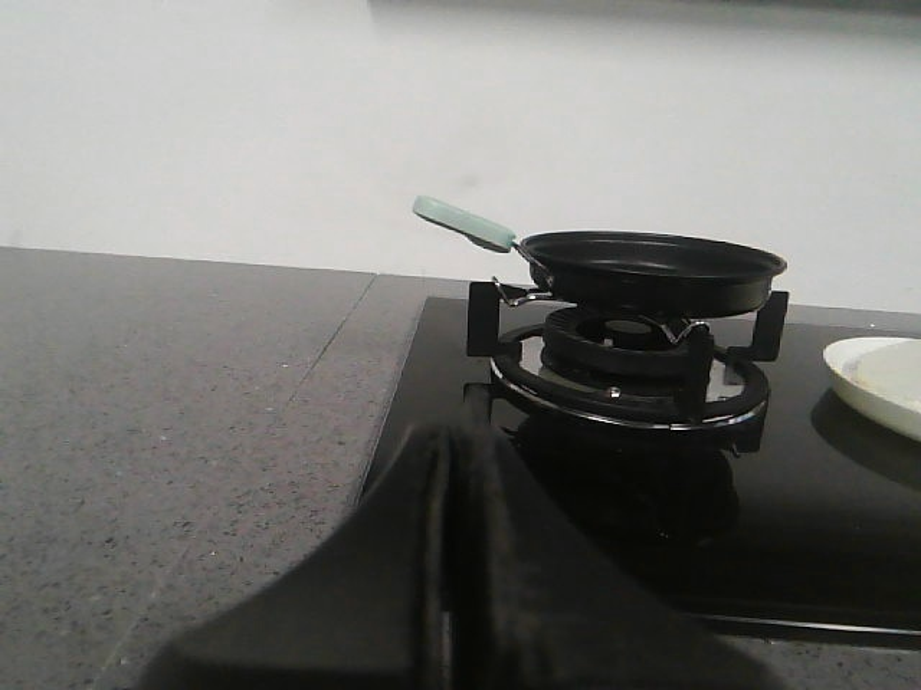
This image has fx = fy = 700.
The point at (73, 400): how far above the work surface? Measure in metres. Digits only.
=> 0.000
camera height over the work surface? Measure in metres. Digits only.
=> 0.174
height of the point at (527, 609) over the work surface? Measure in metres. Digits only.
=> 0.130
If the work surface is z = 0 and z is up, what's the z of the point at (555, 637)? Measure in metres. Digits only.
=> 0.131
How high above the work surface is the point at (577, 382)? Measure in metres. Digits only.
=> 0.015
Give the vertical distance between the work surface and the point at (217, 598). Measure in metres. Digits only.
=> 0.000
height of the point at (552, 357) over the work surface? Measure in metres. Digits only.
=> 0.023
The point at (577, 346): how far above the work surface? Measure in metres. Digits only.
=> 0.037
